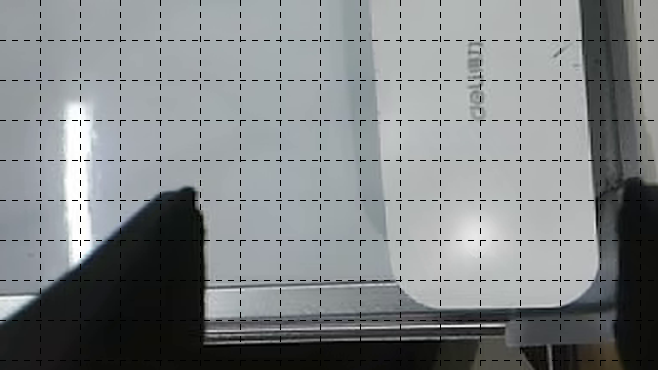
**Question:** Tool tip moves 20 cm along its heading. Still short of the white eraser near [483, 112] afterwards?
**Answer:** No.

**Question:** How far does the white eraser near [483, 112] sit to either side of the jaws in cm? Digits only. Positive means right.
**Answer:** 2.5

